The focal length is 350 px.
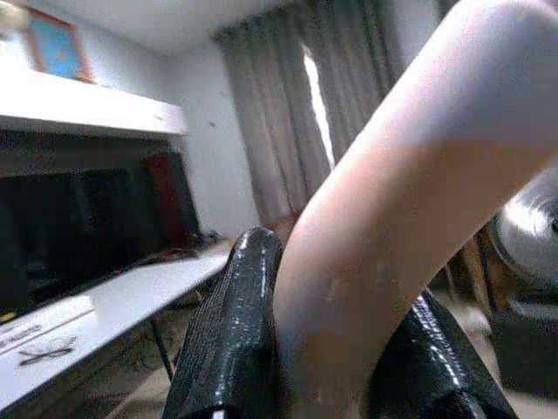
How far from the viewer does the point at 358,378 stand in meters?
0.06

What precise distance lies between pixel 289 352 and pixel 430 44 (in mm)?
60

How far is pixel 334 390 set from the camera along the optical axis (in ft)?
0.20

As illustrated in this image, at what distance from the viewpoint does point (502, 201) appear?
0.198 feet

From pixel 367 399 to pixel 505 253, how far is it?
122.1 centimetres

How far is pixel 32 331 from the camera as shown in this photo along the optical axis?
98.8cm

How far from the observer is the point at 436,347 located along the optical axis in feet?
0.18

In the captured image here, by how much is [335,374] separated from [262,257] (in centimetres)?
2.6

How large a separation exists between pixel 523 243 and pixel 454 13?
1203 millimetres

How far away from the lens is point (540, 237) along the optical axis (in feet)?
3.28

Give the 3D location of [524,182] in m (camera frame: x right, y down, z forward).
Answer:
(0.042, -0.004, 0.060)

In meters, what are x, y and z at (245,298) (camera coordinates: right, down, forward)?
(-0.006, 0.016, 0.062)

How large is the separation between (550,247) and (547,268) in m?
0.06

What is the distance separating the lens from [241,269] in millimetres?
69

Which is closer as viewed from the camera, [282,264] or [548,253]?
[282,264]

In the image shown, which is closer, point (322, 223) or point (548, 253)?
point (322, 223)

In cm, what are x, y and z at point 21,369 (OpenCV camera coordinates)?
(-58.3, 37.4, 80.4)

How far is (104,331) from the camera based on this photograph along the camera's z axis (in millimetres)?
911

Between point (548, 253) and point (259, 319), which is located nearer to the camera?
point (259, 319)

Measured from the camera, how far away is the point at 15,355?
0.88 metres
